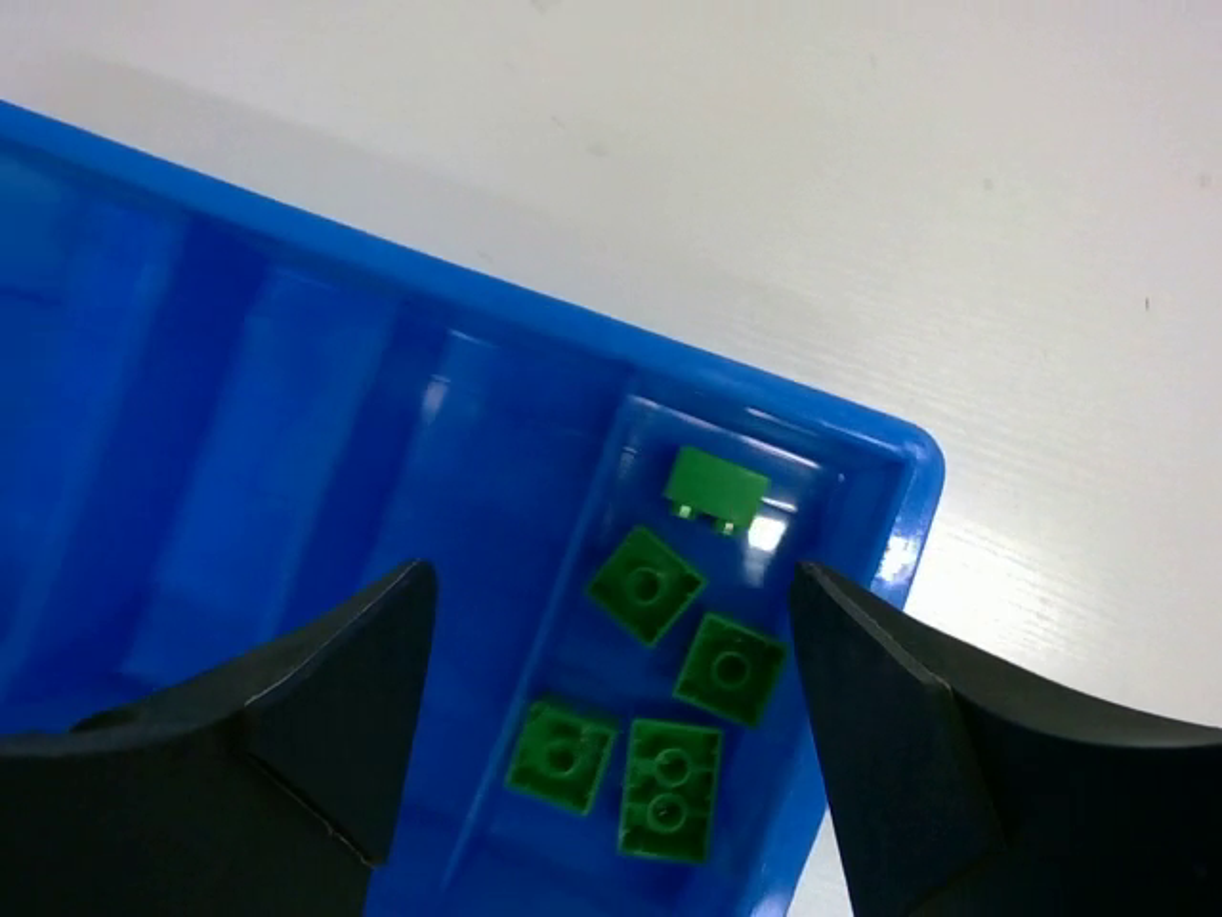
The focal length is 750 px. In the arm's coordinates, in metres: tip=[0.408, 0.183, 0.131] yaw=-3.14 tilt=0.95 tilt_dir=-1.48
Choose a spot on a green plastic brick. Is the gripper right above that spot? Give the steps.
Green plastic brick: pixel (673, 755)
Going straight down, the gripper lands at: (652, 557)
Error right in the image ≈ 0.007 m
Error up in the image ≈ -0.070 m
Image right, in the arm's axes = (cos(yaw), sin(yaw)) = (cos(-3.14), sin(-3.14)) = (-1.000, -0.002)
Image up, in the arm's axes = (-sin(yaw), cos(yaw)) = (0.002, -1.000)
Move = error right × image right + error up × image up = 0.007 × (-1.000, -0.002) + (-0.070) × (0.002, -1.000) = (-0.007, 0.070) m
Goal = tip + move = (0.408, 0.183) + (-0.007, 0.070) = (0.401, 0.253) m
Distance to move = √((-0.007)² + 0.070²) = 0.070 m
Lined up (within 0.02 m)? 0.070 ≥ 0.02, so no
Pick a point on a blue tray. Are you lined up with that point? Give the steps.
Blue tray: pixel (264, 402)
Going straight down, the gripper lands at: (652, 557)
Error right in the image ≈ -0.159 m
Error up in the image ≈ 0.061 m
Image right, in the arm's axes = (cos(yaw), sin(yaw)) = (cos(-3.14), sin(-3.14)) = (-1.000, -0.002)
Image up, in the arm's axes = (-sin(yaw), cos(yaw)) = (0.002, -1.000)
Move = error right × image right + error up × image up = -0.159 × (-1.000, -0.002) + 0.061 × (0.002, -1.000) = (0.159, -0.061) m
Goal = tip + move = (0.408, 0.183) + (0.159, -0.061) = (0.567, 0.122) m
Distance to move = √(0.159² + (-0.061)²) = 0.170 m
Lined up (within 0.02 m)? 0.170 ≥ 0.02, so no
